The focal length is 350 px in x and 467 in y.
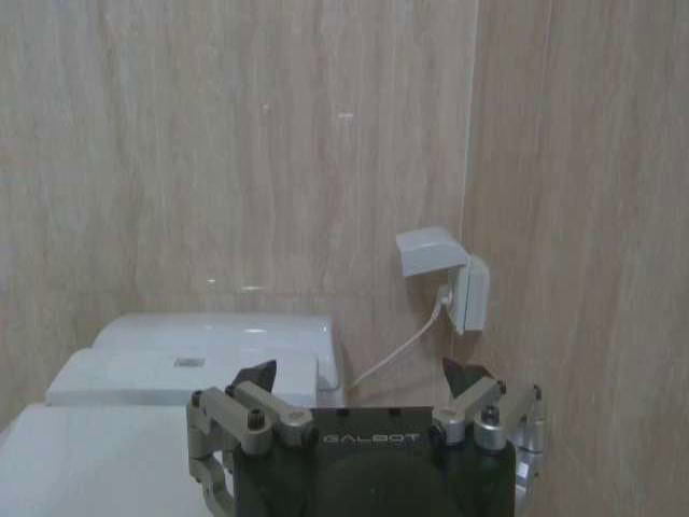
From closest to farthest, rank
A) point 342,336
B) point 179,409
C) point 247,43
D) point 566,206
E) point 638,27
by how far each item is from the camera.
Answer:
point 638,27, point 566,206, point 179,409, point 247,43, point 342,336

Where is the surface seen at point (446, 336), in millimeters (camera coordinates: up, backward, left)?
(-121, -786, -221)

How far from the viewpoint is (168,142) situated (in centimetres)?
70.1

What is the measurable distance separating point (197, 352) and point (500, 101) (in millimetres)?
575

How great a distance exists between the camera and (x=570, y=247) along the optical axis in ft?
1.355

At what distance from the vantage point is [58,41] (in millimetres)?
673

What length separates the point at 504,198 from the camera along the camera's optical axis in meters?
0.566

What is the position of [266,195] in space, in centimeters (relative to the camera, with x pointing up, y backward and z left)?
(10.7, -72.4, 16.7)

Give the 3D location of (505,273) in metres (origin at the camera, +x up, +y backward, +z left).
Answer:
(-0.010, -0.557, -0.251)

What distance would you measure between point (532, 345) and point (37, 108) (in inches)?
37.27

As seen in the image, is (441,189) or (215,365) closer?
(215,365)

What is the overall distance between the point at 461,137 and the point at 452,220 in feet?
0.418

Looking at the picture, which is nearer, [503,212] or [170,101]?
[503,212]

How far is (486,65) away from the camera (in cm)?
63.7

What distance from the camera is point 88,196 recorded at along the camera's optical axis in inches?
28.27

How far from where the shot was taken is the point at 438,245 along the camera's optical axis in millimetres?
610

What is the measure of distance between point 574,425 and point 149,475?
489mm

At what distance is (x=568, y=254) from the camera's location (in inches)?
16.25

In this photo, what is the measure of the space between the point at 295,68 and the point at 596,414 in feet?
2.059

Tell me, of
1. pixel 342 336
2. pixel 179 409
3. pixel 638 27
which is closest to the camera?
pixel 638 27

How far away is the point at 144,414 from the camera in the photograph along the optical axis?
1.475 ft

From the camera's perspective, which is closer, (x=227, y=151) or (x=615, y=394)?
(x=615, y=394)

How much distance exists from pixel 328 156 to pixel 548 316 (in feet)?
1.478
